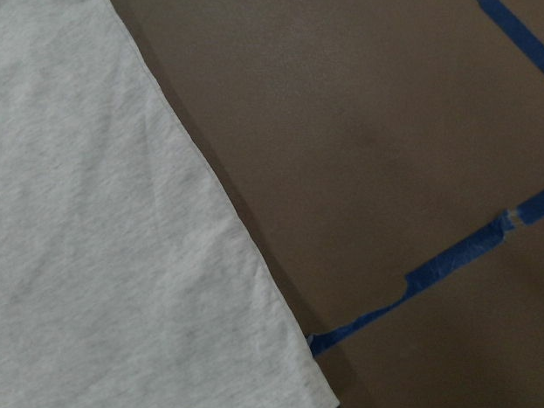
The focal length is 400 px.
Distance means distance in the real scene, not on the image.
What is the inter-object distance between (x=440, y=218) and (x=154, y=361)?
0.525ft

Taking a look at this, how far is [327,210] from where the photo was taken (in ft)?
0.68

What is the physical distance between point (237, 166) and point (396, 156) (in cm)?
8.5

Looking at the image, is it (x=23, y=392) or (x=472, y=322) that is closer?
(x=472, y=322)

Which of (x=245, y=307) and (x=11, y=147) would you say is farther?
(x=11, y=147)

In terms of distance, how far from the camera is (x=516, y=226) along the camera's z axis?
7.34 inches

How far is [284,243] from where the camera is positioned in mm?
209

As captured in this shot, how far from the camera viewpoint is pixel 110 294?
221mm

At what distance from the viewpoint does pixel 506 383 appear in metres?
0.17

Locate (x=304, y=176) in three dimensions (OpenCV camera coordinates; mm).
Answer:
(17, -14, 215)

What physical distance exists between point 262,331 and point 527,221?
13.5cm

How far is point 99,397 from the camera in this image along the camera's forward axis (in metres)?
0.21

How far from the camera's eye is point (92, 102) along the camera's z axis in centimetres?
25.5

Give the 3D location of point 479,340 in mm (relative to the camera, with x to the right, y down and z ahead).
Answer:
(93, 61, 179)

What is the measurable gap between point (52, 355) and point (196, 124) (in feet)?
0.49

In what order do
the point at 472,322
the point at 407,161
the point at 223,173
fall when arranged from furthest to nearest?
the point at 223,173 → the point at 407,161 → the point at 472,322

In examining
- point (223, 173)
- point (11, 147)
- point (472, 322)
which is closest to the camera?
point (472, 322)

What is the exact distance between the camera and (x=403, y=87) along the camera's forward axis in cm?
21.4

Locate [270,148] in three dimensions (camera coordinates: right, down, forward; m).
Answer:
(-0.001, -0.030, 0.223)

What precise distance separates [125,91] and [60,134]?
49 mm

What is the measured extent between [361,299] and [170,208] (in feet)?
0.37

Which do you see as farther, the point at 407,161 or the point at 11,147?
the point at 11,147

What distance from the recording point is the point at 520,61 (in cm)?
20.4
